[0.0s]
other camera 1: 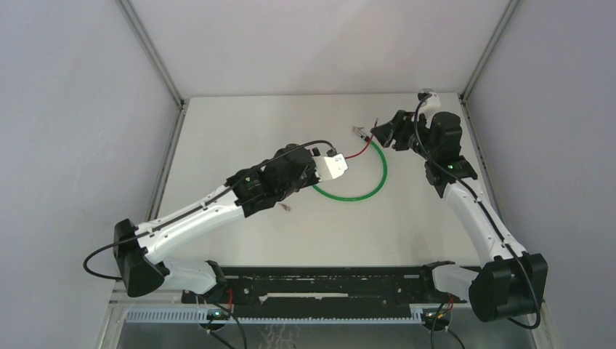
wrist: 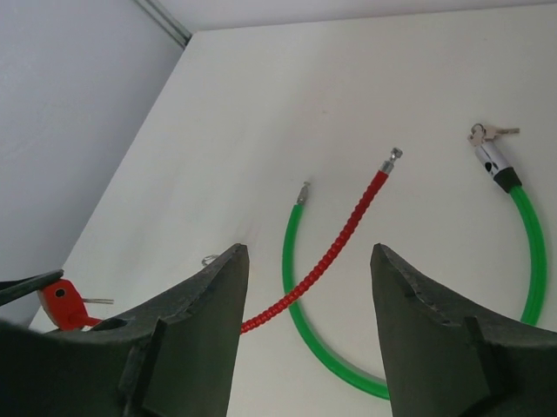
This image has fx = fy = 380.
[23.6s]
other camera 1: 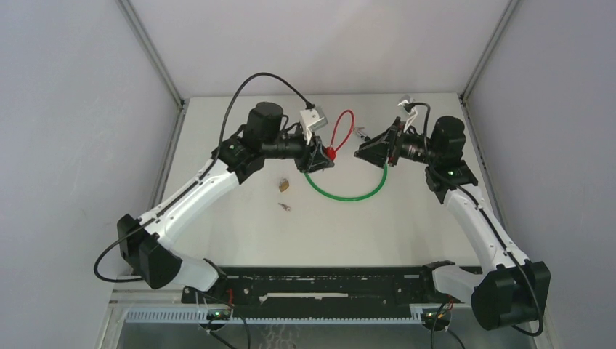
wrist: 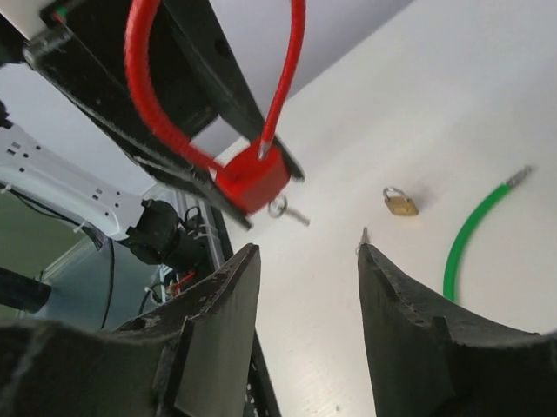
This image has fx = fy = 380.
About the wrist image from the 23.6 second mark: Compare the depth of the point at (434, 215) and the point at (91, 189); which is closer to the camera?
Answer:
The point at (434, 215).
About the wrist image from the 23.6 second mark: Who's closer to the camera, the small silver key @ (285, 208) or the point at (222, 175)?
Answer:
The point at (222, 175).
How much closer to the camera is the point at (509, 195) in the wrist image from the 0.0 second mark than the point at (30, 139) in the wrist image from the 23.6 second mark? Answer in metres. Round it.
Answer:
0.13m.
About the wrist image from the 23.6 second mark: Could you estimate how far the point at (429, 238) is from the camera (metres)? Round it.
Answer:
0.45m.
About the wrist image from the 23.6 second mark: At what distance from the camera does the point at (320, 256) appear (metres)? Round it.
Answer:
0.54m.
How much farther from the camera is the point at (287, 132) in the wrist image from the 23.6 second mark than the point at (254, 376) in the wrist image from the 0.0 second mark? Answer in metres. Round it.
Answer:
0.30m.
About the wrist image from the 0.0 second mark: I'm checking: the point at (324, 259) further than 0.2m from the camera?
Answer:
Yep.
